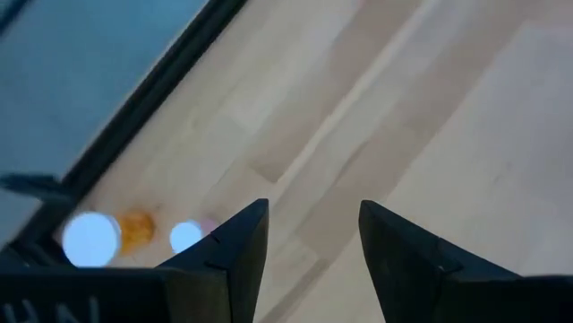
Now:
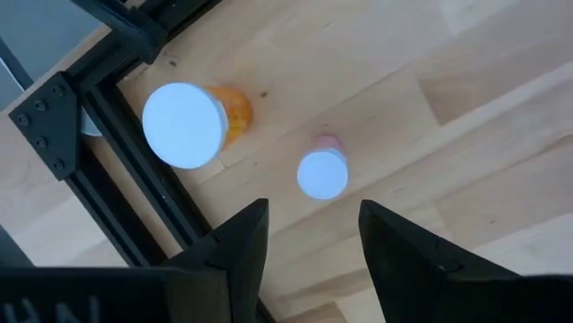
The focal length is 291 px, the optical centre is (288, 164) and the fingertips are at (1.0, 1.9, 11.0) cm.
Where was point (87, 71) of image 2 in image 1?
[27, 235]
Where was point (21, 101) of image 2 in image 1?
out of view
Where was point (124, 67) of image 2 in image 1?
[56, 222]
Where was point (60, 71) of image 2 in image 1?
[7, 242]
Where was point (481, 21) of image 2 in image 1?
[265, 120]
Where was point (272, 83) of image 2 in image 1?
[162, 198]
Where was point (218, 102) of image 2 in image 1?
[112, 219]
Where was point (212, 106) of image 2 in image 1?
[107, 220]
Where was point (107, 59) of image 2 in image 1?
[41, 221]
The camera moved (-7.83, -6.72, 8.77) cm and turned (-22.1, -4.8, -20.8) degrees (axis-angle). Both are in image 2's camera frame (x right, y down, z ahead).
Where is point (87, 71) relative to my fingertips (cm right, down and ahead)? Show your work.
Same point in image 1: (27, 235)
Lens distortion: small
Corrected for the turn = (27, 235) rotated by (22.1, 4.8, 20.8) degrees = (70, 32)
Shift in y = 32 − 71 = -39 px
Pixels from centre = 32 − 164 = -132 px
Depth = (focal length × move down − pixels from centre × move ahead) ÷ shift = (291 × (-6.72) − (-132) × 8.77) ÷ (-39) = (-1955.52 − (-1157.64)) ÷ (-39) = -797.88 ÷ (-39) = 20.5 cm
Right of the camera ≈ -14.4 cm
Down from the camera ≈ -6.6 cm
From the fingertips = (right, down, depth) − fingertips = (-14.4, -6.6, 20.5) − (1.0, 1.9, 11.0) = (-15.4, -8.5, 9.5) cm
Between the fingers? no
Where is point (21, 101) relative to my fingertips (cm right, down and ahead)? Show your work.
Same point in image 1: out of view, so can't triangulate
Depth ≈ 23.3 cm
Right of the camera ≈ -21.7 cm
Down from the camera ≈ -5.1 cm
From the fingertips = (right, down, depth) − fingertips = (-21.7, -5.1, 23.3) − (1.0, 1.9, 11.0) = (-22.7, -7.0, 12.3) cm
Between the fingers? no
